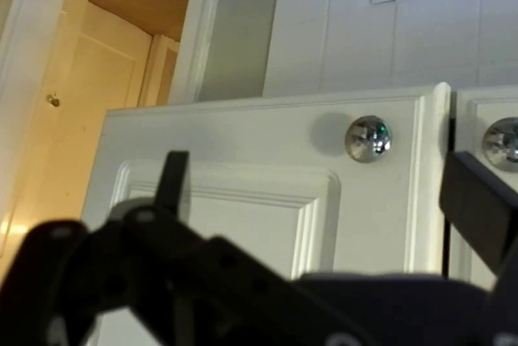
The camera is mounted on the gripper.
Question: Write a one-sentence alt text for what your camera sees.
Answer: A black gripper in front of white panelled cabinet doors with shiny round knobs.

Question: Judging by the image, how wide do you think the round shiny knob located at (x=369, y=138) is, in m? Reply in plain English.
Answer: 0.029m

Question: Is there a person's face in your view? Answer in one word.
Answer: No

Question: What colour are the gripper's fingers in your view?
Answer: Black

